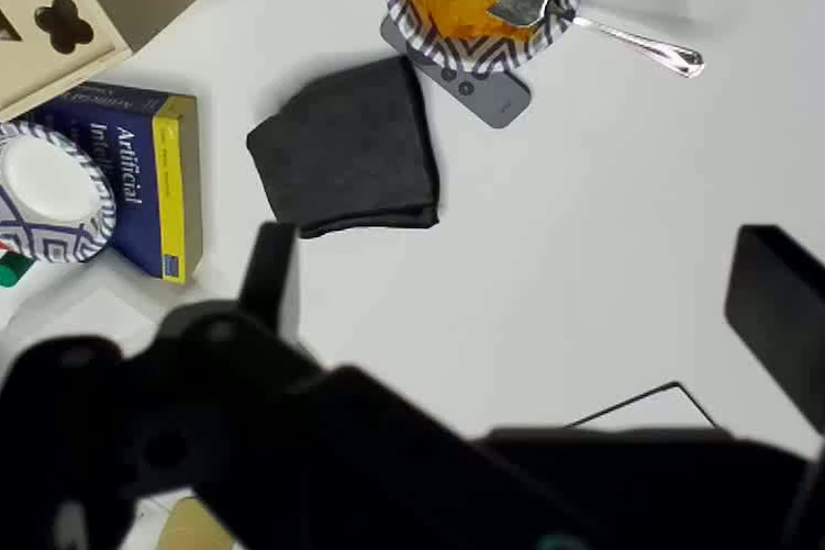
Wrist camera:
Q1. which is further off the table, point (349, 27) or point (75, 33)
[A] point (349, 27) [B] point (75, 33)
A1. [B]

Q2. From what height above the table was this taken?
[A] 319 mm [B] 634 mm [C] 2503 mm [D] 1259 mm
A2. [B]

